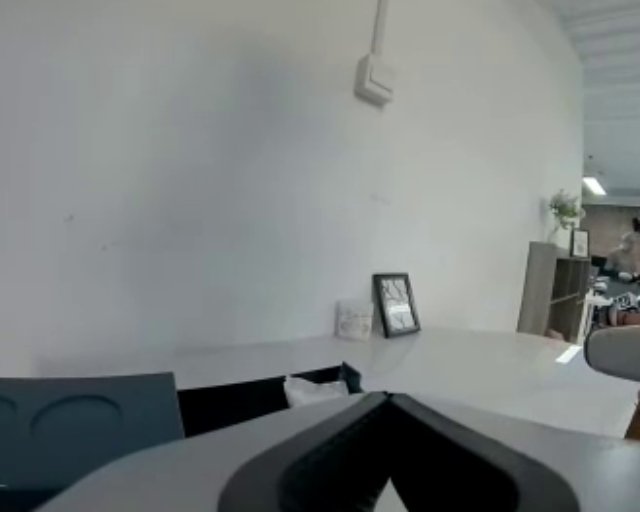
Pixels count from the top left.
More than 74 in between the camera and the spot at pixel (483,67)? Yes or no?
no
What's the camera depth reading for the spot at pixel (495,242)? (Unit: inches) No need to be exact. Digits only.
36
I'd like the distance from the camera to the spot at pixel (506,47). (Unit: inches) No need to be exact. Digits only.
33
